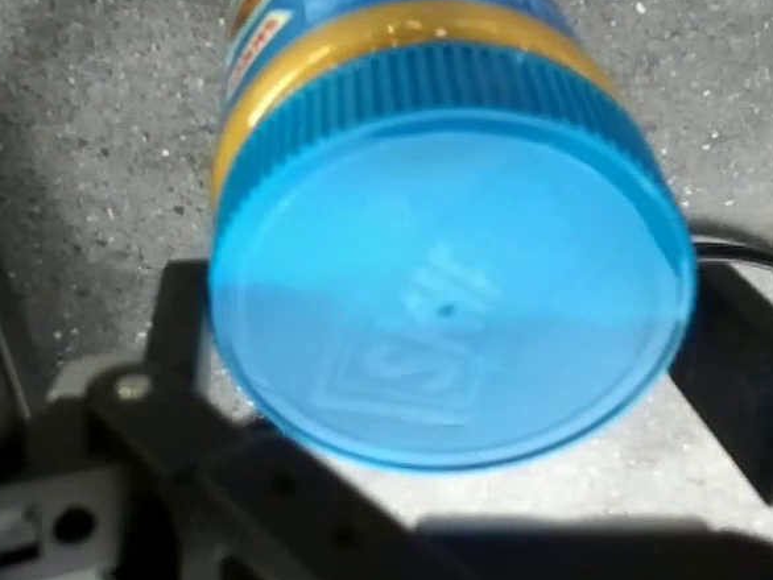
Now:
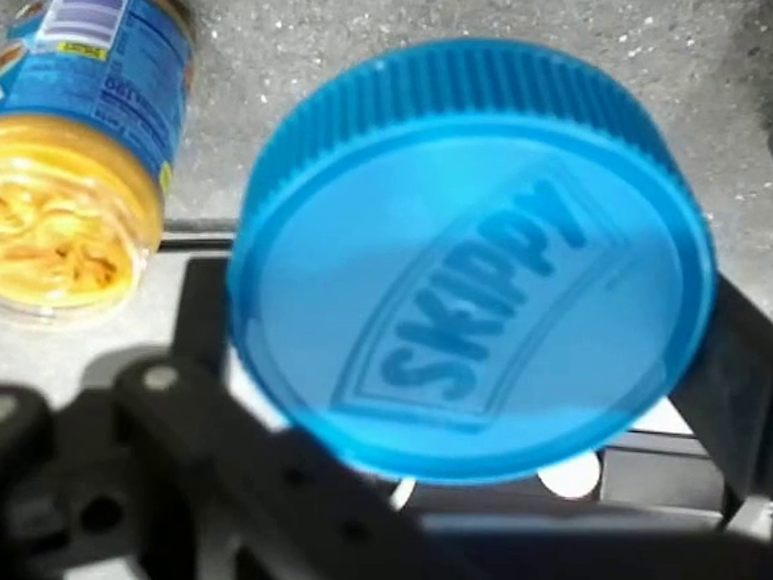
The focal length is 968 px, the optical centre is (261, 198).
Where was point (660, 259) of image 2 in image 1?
moved
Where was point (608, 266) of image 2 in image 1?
moved
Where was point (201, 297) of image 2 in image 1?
on the gripper
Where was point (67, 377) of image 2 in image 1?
hidden
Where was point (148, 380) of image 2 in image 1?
on the gripper
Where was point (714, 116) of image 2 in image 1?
out of view
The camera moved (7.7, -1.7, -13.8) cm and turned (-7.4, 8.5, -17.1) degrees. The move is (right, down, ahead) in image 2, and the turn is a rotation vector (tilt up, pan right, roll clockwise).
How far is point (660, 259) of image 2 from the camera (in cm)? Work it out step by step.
Same point in image 1: it moved, so can't triangulate
Depth by eye ~ 13.9 cm
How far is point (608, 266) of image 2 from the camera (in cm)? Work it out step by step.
Same point in image 1: it moved, so can't triangulate
Depth by eye ~ 14.0 cm
